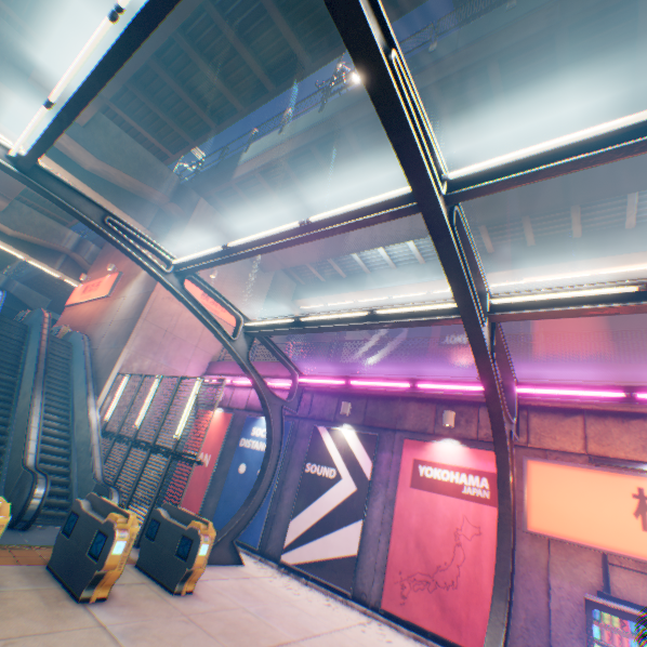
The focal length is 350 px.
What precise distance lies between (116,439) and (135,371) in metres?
3.83

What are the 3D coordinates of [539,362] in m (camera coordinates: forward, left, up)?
(9.66, -5.99, -1.10)

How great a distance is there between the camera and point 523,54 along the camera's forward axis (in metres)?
10.6

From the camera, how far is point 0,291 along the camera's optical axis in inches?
605

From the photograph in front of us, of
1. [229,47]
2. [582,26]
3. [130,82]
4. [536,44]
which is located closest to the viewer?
[582,26]

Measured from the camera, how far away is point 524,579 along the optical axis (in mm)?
7727

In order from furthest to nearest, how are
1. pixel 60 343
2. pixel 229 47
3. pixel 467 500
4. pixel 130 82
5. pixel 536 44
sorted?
pixel 60 343 > pixel 130 82 > pixel 229 47 > pixel 536 44 > pixel 467 500

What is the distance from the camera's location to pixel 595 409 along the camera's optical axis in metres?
8.39

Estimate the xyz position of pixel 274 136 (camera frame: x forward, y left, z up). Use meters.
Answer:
(17.29, 2.46, 9.30)

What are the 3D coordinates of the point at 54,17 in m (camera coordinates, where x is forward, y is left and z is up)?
(12.66, 9.85, 11.19)

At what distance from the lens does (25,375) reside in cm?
1323

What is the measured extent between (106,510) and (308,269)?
60.8 feet

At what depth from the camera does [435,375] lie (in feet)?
36.6

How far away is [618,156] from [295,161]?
1410 cm

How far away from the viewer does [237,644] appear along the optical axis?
577 centimetres

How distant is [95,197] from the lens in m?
16.7

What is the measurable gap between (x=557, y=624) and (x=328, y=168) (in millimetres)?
16269

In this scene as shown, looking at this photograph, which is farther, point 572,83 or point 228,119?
point 228,119

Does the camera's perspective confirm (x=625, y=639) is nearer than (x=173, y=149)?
Yes

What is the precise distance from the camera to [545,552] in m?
7.75

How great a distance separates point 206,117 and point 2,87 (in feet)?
23.8

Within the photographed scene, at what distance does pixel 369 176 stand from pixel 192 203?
9.83 m

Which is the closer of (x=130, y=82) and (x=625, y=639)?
(x=625, y=639)
